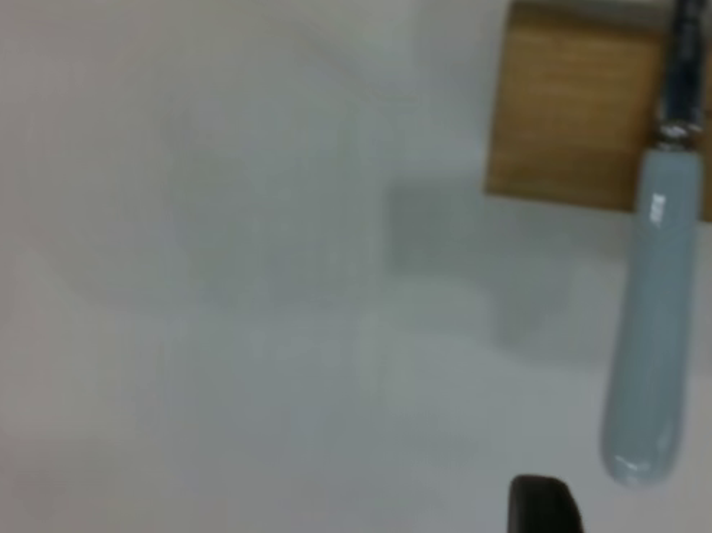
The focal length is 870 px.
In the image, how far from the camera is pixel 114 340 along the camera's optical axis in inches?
9.17

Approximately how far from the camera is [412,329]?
21.4cm

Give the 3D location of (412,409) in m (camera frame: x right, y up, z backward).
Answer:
(0.015, -0.037, -0.222)

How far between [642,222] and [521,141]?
1.05 inches

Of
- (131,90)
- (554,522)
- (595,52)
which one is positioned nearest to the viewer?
(554,522)

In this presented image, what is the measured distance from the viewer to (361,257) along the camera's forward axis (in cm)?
21.0

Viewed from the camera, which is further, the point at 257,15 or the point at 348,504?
the point at 348,504

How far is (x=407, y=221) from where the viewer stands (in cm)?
20.5

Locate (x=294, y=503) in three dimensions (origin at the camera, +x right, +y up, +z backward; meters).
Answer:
(-0.017, -0.065, -0.240)

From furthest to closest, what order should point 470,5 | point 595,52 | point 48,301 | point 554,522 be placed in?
point 48,301 > point 470,5 > point 595,52 > point 554,522

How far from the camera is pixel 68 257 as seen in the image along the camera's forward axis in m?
0.227

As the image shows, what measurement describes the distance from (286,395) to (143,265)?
49mm

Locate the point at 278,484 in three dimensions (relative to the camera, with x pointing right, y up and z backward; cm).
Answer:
(-2.1, -6.0, -23.9)

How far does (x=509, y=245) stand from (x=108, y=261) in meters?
0.101

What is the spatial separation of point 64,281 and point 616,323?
139 millimetres

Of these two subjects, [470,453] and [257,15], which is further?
[470,453]

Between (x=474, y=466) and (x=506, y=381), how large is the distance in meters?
0.027

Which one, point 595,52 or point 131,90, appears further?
point 131,90

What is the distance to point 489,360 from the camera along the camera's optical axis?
0.213m

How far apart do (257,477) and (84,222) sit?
8.2cm

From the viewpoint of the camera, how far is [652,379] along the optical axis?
15.5 cm

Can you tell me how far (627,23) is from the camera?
164 mm

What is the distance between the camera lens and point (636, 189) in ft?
0.534
